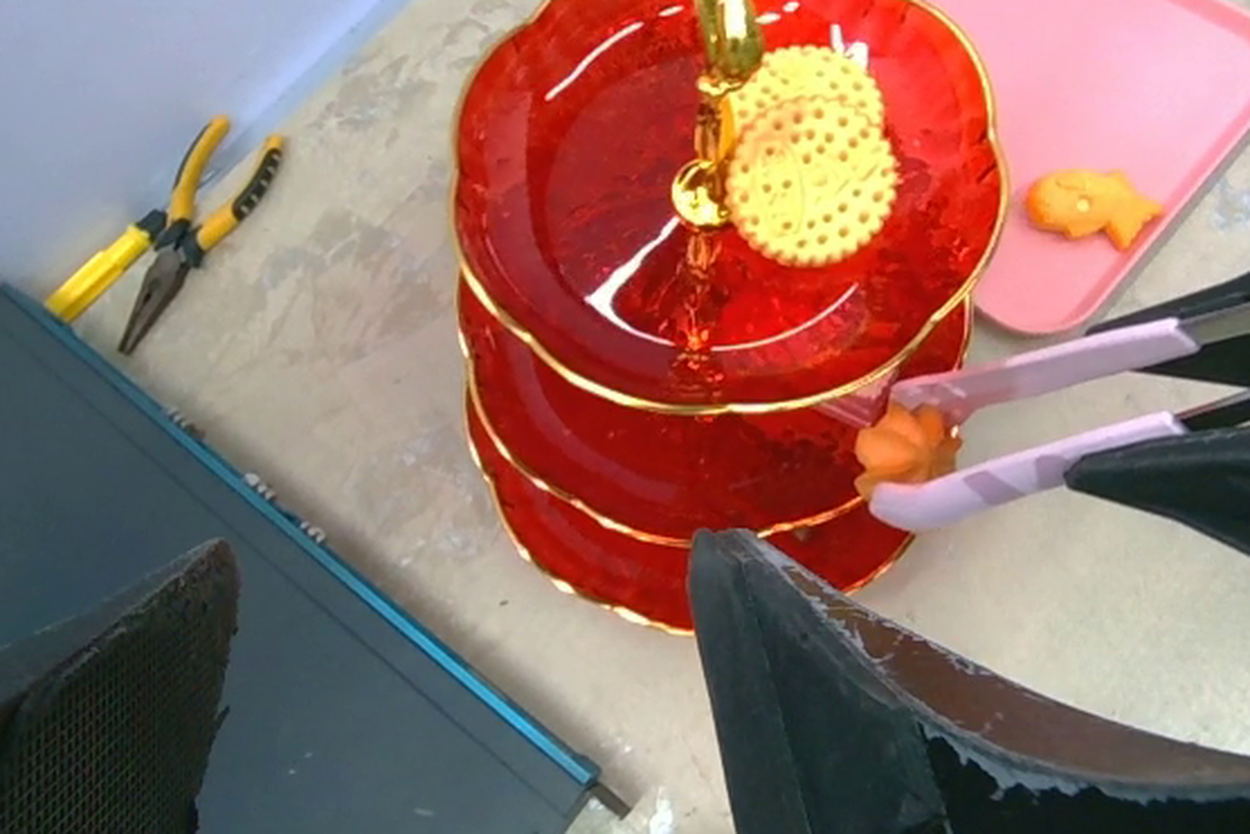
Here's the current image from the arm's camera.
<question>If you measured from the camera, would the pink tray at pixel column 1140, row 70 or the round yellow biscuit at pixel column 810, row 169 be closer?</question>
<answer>round yellow biscuit</answer>
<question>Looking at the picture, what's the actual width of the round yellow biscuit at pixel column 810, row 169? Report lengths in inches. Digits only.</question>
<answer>1.8</answer>
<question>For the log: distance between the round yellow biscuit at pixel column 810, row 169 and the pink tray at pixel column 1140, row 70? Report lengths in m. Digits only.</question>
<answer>0.361</answer>
